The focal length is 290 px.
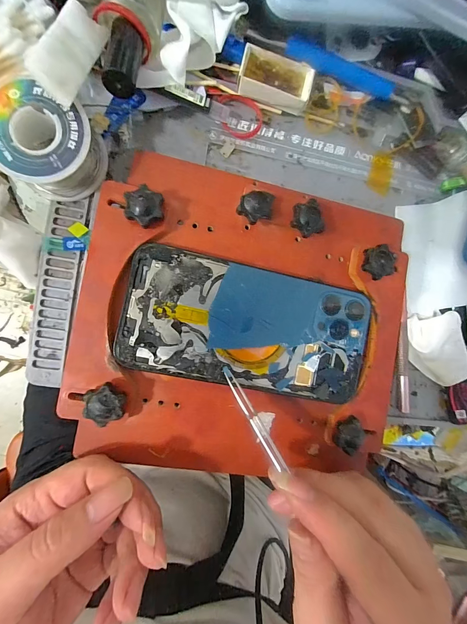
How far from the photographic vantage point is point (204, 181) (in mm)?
193

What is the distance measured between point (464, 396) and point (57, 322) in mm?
297

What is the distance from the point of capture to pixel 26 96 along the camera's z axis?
0.15 meters

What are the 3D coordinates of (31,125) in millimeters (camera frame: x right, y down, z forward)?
(-107, -98, 152)

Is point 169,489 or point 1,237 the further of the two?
point 169,489

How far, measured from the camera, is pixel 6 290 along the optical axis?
0.611 feet

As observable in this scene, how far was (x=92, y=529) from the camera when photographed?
0.14m

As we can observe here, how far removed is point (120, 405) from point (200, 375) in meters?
0.05

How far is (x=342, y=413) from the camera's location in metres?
0.19

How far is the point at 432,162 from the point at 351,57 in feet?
0.32

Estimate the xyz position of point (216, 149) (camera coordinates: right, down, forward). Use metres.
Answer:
(-0.012, -0.114, 0.199)

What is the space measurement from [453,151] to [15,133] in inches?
11.23

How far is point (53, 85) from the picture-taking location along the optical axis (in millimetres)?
138

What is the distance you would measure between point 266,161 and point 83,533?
0.24 meters

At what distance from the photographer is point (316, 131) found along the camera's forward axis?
0.680 ft

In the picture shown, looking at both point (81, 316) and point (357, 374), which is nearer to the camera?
point (81, 316)

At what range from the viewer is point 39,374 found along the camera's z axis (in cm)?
18.7

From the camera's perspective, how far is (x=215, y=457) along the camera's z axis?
0.19 metres

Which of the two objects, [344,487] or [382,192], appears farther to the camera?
[382,192]

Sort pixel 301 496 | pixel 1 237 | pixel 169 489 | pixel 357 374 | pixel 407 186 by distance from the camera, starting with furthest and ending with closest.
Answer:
pixel 169 489 → pixel 407 186 → pixel 357 374 → pixel 1 237 → pixel 301 496

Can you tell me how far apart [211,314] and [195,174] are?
0.10 metres

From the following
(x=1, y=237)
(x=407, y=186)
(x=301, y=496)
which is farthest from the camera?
(x=407, y=186)

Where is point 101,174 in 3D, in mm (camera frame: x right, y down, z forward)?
(-85, -88, 183)
